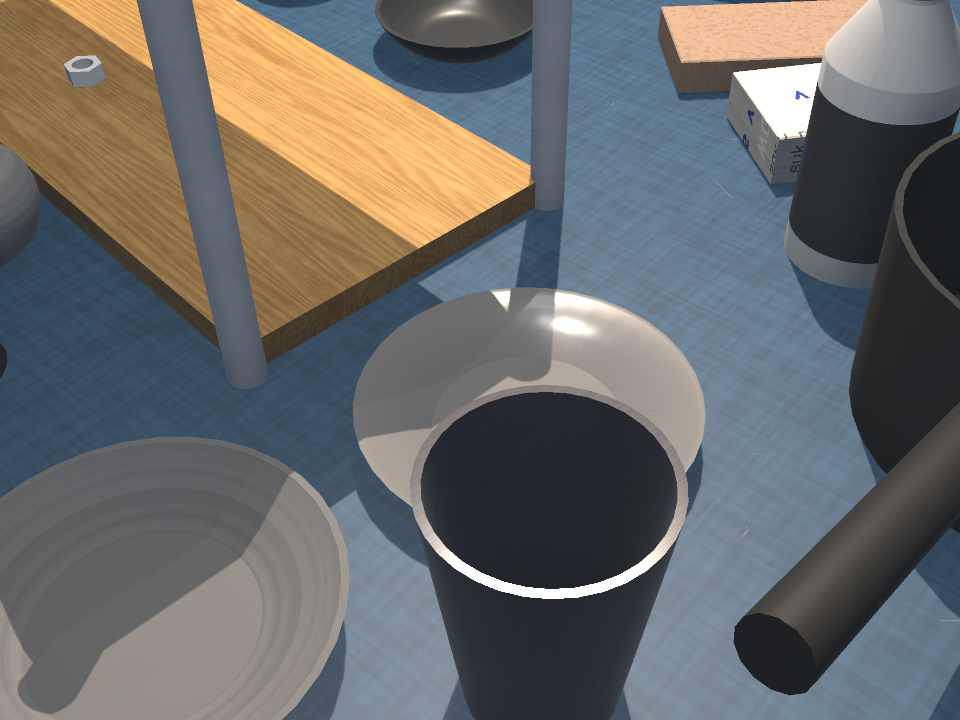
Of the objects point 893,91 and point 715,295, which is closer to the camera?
point 893,91

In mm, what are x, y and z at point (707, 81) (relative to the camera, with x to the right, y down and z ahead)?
(136, -166, 666)

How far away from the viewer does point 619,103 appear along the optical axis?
0.665 metres

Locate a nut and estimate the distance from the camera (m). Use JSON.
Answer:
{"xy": [84, 71], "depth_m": 0.651}

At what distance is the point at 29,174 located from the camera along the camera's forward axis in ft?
1.779

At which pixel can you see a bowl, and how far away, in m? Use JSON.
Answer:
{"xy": [457, 27], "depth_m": 0.730}

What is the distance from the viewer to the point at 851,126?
485 millimetres

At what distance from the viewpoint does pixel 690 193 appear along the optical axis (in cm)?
59.6

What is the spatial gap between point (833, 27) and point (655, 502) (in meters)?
0.459

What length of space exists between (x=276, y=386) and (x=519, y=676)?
21.3 cm

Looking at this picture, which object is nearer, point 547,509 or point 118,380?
point 547,509

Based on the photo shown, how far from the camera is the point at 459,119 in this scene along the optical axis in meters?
0.655

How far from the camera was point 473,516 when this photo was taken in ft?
1.182

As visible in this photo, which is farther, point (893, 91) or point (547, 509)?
point (893, 91)

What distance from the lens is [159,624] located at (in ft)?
1.314

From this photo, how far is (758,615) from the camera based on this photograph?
10.26 inches

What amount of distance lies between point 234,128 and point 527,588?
1.346ft

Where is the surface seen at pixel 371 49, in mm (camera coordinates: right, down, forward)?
(-70, -200, 719)

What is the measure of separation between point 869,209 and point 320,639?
31.0 centimetres
